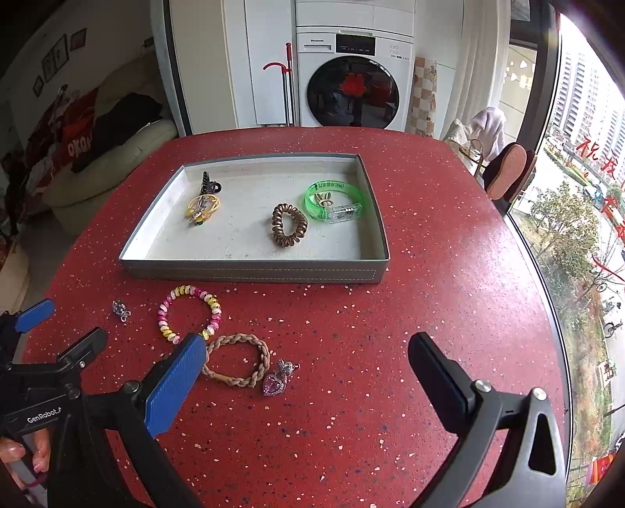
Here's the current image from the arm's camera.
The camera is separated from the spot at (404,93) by 953 millimetres.
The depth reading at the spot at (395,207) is 304 millimetres.
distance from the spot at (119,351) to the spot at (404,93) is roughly 1461 millimetres
